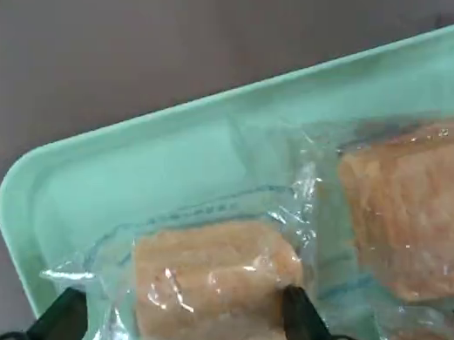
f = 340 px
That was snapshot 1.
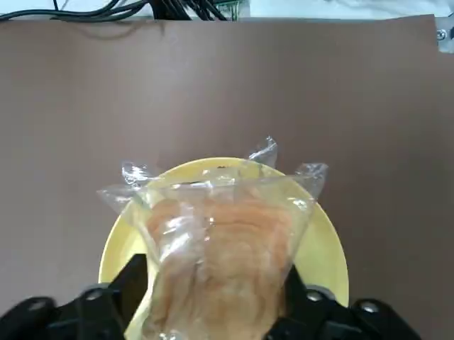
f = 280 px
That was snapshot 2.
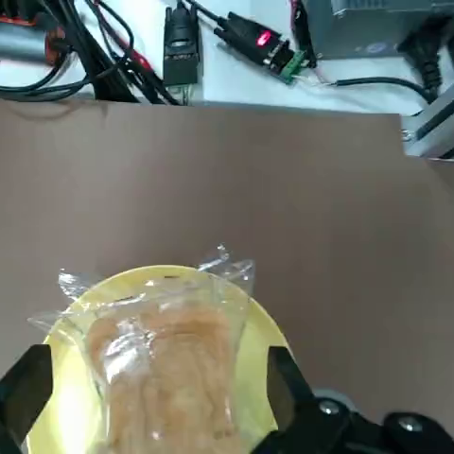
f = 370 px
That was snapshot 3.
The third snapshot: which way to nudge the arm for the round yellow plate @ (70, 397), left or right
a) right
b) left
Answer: b
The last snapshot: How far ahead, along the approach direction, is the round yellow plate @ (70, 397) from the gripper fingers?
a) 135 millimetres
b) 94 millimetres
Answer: b
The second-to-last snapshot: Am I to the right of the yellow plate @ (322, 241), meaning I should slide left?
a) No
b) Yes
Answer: a
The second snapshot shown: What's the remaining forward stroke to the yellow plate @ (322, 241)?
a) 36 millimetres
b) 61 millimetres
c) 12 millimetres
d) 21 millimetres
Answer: b
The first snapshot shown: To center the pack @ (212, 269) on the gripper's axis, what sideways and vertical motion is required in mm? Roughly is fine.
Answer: 12 millimetres to the right, then 17 millimetres up
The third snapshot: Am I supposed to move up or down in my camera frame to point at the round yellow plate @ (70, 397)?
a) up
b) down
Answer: b
